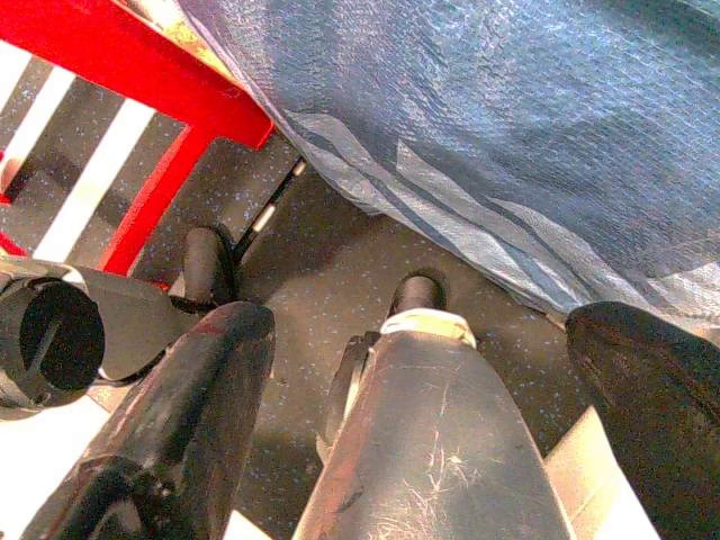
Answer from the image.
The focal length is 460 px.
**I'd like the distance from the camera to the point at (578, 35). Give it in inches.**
~4.3 inches

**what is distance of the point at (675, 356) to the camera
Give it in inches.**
~2.8 inches

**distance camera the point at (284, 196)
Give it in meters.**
~0.615 meters

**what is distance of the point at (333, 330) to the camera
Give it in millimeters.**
~619 millimeters

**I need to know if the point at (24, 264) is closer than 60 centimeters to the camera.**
yes

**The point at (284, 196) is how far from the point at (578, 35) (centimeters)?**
~53.1 centimeters

